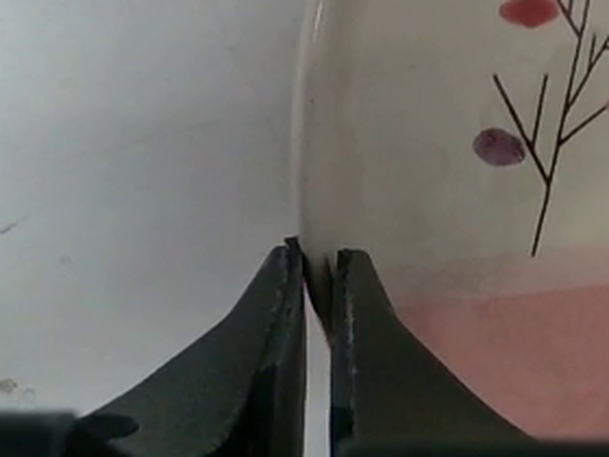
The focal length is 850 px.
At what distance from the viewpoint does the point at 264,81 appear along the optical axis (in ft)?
0.610

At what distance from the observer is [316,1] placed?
0.169 m

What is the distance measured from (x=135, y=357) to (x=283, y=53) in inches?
3.27

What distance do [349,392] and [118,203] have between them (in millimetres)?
117

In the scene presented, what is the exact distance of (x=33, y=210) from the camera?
7.41 inches

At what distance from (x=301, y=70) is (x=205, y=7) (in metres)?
0.024

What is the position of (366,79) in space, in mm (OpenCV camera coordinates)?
(12, -30, 167)

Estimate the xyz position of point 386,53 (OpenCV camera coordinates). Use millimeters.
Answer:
(16, -35, 167)

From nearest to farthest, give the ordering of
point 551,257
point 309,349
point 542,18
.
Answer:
point 309,349 < point 542,18 < point 551,257

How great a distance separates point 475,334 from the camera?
19.1cm

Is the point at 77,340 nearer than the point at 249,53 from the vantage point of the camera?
No

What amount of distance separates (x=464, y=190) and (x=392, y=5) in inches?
1.69

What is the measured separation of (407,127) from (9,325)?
102 mm

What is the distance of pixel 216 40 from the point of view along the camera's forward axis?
0.588ft

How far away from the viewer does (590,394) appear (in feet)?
0.694

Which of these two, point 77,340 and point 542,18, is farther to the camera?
point 77,340

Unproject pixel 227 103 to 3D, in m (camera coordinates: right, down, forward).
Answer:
(-0.017, -0.027, 0.186)

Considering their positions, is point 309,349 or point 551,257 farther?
point 551,257

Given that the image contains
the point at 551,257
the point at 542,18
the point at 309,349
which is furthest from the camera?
the point at 551,257

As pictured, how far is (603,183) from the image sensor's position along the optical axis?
192 mm

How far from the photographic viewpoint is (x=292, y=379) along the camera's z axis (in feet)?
0.294

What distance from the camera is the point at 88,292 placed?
0.201m

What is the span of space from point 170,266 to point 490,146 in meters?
0.079
